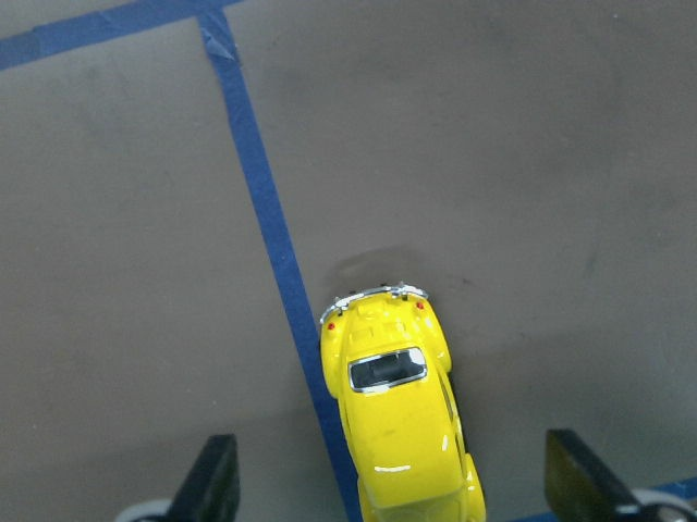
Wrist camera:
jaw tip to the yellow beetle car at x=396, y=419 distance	8 mm
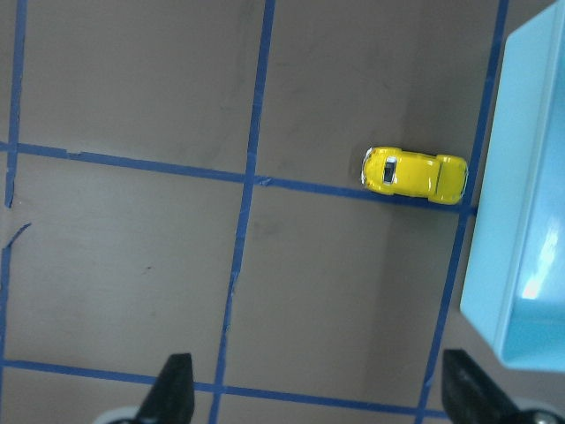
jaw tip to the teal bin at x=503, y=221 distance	304 mm
